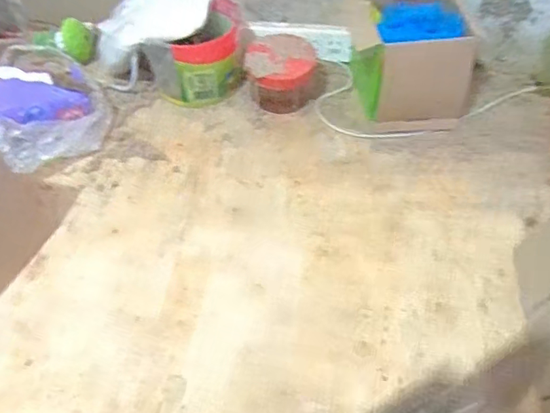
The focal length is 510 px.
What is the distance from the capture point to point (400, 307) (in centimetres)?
59.8

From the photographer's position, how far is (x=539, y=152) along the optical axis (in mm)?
736

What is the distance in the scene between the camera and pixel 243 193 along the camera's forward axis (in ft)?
2.300

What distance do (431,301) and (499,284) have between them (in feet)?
0.288

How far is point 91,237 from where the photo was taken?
0.662m

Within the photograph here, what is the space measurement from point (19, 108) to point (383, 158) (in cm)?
51.7

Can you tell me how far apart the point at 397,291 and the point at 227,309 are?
0.204 metres

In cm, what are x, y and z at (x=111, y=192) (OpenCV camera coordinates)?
(-22.6, -2.0, 70.4)

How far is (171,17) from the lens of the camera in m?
0.805

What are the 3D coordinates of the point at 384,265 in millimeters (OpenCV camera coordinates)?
(137, 73, 632)

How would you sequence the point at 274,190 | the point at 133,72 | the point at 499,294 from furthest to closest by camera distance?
the point at 133,72
the point at 274,190
the point at 499,294

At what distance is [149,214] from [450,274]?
15.56 inches

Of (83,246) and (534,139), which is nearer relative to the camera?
(83,246)

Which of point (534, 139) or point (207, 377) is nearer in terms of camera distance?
point (207, 377)

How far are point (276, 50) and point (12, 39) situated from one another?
1.805 ft

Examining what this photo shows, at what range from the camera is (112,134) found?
2.530 ft

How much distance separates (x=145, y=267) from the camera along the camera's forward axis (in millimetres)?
632

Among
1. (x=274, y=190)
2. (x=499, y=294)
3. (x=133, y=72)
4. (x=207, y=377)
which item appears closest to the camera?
(x=207, y=377)

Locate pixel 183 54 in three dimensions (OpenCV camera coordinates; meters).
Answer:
(-0.133, -0.221, 0.735)

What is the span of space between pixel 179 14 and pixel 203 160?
24.9cm

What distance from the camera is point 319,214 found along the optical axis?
2.204 feet

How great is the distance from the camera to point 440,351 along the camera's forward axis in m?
0.559

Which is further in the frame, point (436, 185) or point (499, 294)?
point (436, 185)
